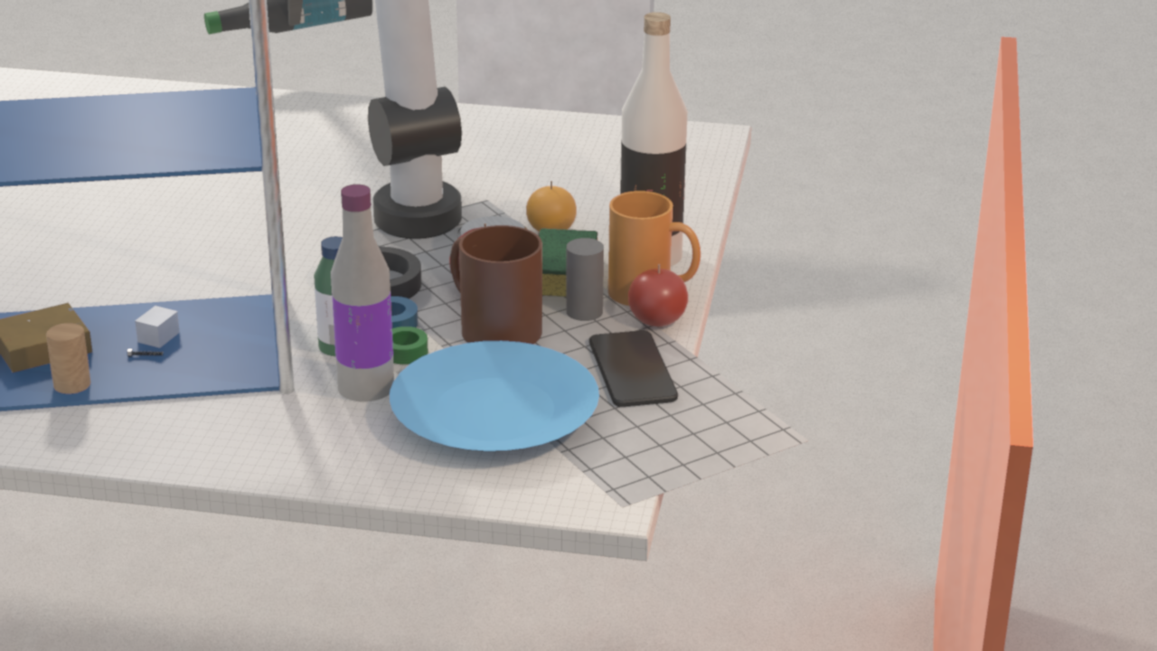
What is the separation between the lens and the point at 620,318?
7.333 ft

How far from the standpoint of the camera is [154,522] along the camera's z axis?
124.94 inches

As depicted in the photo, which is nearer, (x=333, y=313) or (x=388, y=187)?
(x=333, y=313)

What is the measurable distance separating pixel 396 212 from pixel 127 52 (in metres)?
2.74

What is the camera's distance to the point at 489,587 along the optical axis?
3.03m

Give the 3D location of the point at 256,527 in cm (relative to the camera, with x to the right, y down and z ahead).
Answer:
(-51.5, 32.3, 316.3)

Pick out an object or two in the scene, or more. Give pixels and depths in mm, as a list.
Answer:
- bottle (656, 127): 2250 mm

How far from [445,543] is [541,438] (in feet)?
3.85

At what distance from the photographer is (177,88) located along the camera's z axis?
280.8 cm

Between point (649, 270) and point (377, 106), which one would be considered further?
point (377, 106)

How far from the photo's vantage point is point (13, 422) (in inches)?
80.17

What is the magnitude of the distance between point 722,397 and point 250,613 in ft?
3.77

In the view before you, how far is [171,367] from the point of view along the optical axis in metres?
2.12

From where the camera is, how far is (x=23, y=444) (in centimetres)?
200.1

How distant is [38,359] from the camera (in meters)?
2.12

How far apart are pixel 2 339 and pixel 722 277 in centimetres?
201.2

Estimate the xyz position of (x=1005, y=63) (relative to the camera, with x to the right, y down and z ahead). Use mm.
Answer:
(543, -332, 2515)

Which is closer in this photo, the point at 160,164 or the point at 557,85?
the point at 160,164
